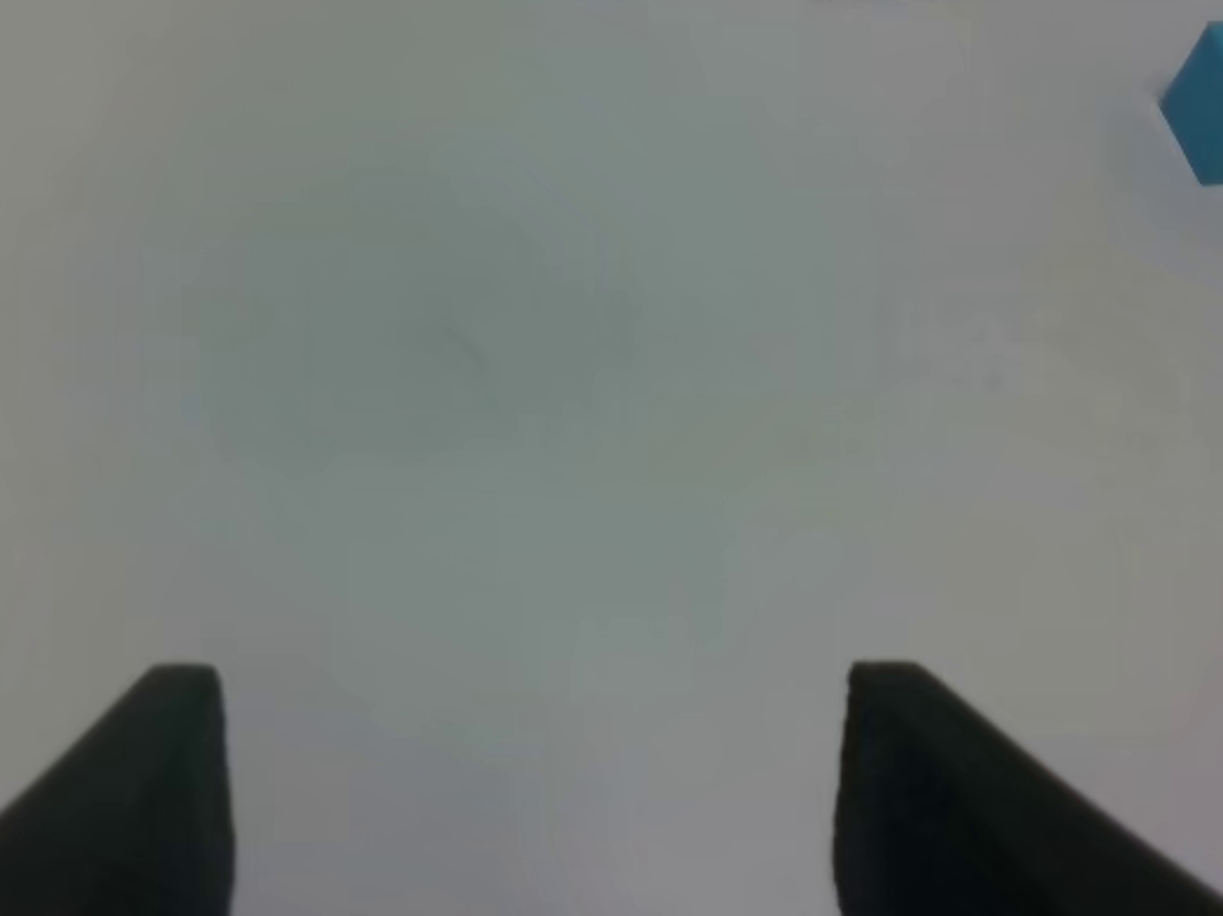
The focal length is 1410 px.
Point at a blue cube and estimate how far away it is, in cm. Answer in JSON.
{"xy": [1212, 103], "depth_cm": 49.6}
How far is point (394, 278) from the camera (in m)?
0.45
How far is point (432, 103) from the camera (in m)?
0.50
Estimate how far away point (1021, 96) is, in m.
0.52
